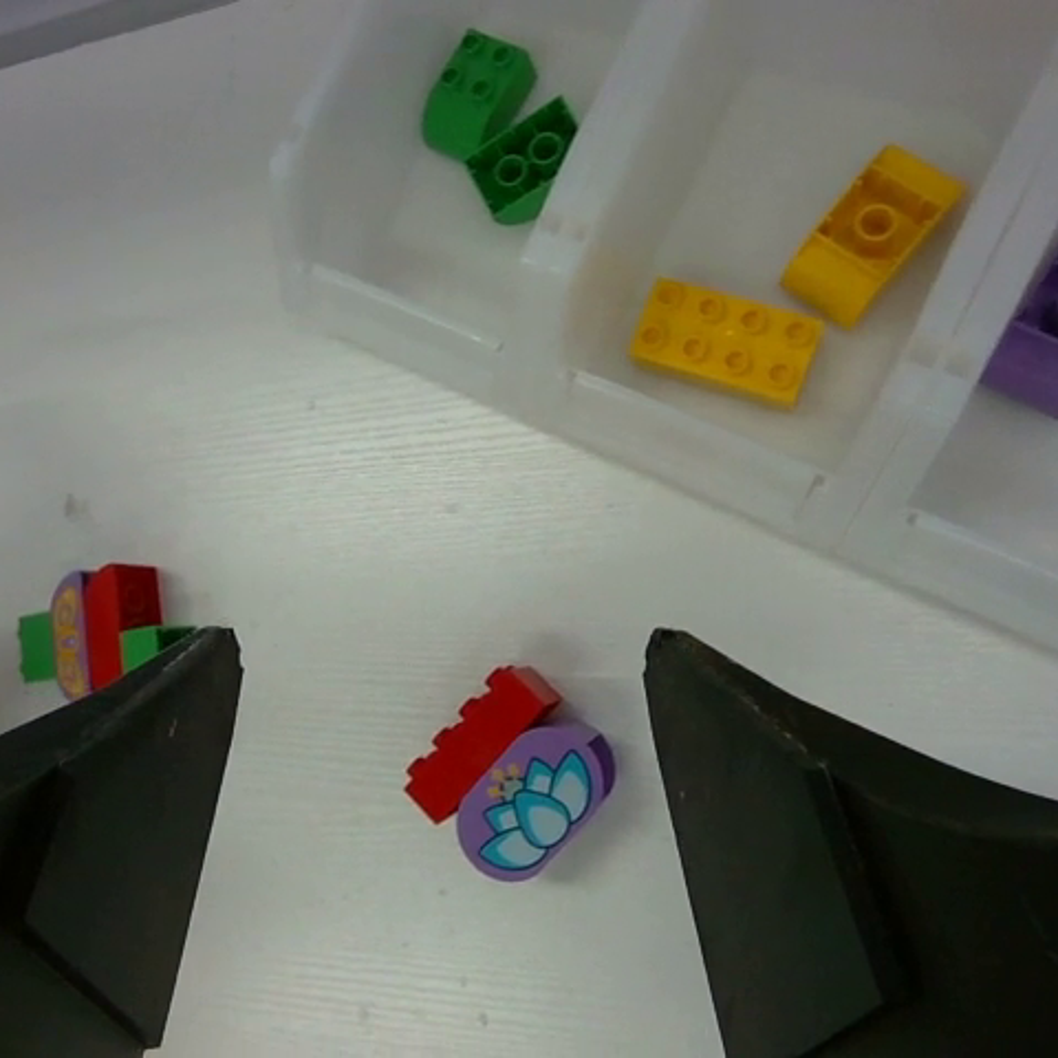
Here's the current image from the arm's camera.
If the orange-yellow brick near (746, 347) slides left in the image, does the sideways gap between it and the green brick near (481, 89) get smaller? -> Yes
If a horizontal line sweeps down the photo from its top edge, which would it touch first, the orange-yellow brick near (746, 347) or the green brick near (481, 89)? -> The green brick
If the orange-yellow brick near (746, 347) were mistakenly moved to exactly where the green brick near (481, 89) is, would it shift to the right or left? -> Left
